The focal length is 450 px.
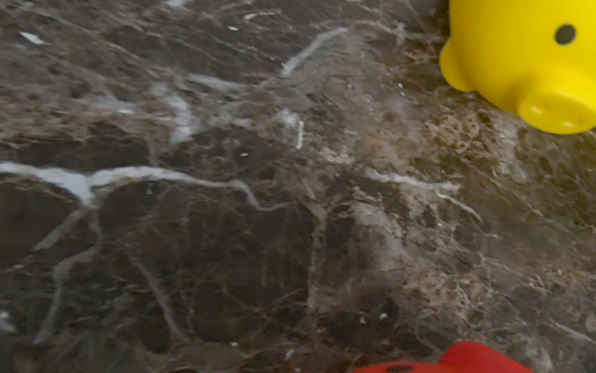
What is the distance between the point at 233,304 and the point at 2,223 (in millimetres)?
79

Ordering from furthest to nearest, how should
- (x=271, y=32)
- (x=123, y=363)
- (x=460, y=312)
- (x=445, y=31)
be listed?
(x=445, y=31), (x=271, y=32), (x=460, y=312), (x=123, y=363)

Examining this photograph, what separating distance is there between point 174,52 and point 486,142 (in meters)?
0.150

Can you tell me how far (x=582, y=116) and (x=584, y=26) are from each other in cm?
3.6

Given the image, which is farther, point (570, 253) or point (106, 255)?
point (570, 253)

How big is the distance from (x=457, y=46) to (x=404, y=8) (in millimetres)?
47

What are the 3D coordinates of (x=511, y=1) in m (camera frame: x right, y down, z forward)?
(0.081, -0.066, 0.160)

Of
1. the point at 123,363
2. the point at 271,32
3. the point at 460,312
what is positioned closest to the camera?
the point at 123,363

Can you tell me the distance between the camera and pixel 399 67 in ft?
0.728

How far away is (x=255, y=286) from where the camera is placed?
0.179 meters

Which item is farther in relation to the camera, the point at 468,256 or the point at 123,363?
the point at 468,256

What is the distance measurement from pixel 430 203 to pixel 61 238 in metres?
0.144

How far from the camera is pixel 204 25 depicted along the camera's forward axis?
20.8 centimetres

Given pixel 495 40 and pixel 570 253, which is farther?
pixel 570 253

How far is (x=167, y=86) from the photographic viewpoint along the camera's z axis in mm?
197

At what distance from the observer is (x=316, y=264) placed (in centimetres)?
18.6

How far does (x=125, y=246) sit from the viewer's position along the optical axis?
176 mm

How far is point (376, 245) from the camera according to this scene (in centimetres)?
19.2

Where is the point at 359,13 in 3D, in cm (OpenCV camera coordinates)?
(3.2, -8.1, 22.6)

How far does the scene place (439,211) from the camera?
203mm

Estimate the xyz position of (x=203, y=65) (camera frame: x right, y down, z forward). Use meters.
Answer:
(-0.037, -0.048, 0.203)

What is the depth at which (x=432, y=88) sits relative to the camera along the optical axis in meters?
0.222

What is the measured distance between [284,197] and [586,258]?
15.7 centimetres
